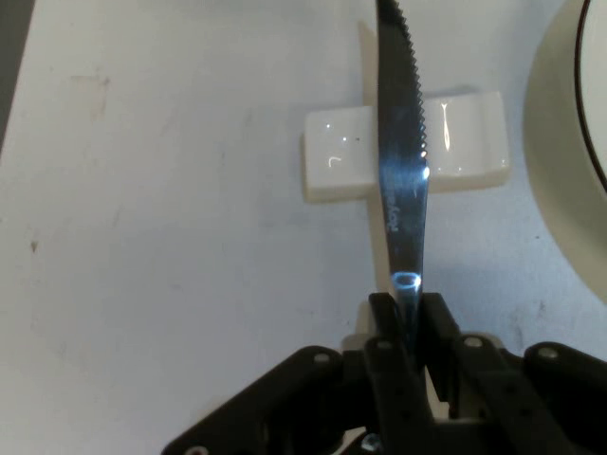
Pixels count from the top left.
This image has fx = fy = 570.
Seen from the camera, point (354, 96) lies at a depth of twenty-four centimetres.
Seen from the camera, point (443, 117) lies at a depth of twenty-one centimetres.
Seen from the camera, the knife at (400, 142) lies at a depth of eighteen centimetres.
Seen from the camera, point (556, 227) lies at a depth of twenty-one centimetres.
Seen from the camera, point (382, 295) lies at a depth of eighteen centimetres.
Seen from the camera, point (485, 372) lies at a depth of twelve centimetres.
Point (388, 317) and point (102, 209) differ in depth, and the closer of them is point (388, 317).
Between the knife at (400, 142) and point (485, 372), the distance is eight centimetres.
